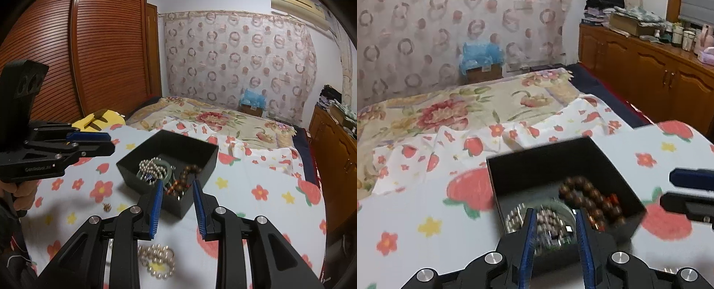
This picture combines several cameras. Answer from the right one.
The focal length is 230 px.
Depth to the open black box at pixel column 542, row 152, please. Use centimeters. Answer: about 26.4cm
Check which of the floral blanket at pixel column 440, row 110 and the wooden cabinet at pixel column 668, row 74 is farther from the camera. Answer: the wooden cabinet
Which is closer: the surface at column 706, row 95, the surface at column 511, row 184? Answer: the surface at column 511, row 184
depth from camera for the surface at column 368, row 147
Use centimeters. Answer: about 77.6cm
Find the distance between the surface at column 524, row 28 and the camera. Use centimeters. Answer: about 185.1cm
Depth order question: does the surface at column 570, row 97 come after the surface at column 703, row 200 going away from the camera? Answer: yep
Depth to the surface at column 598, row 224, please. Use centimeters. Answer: about 21.6cm
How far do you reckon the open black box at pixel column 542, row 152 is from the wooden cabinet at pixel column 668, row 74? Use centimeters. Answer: about 137.6cm
